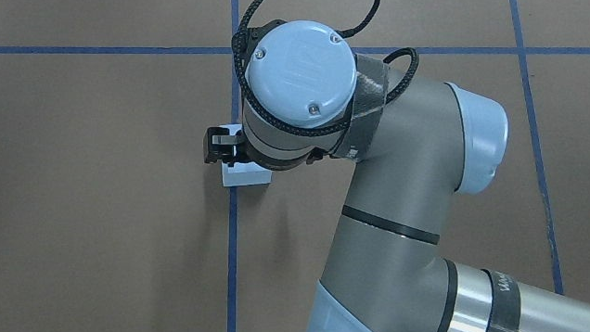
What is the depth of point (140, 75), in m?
0.89
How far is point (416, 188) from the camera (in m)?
0.46
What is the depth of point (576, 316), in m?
0.47
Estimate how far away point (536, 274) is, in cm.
79.5
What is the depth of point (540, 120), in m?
0.86
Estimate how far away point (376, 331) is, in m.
0.46
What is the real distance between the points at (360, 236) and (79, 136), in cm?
49.6
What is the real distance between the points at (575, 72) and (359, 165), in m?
0.56
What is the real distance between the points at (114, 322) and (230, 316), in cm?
13.8
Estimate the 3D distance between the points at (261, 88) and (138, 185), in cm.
42.3
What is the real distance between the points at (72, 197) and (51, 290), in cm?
11.7
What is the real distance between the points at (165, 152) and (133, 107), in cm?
7.7
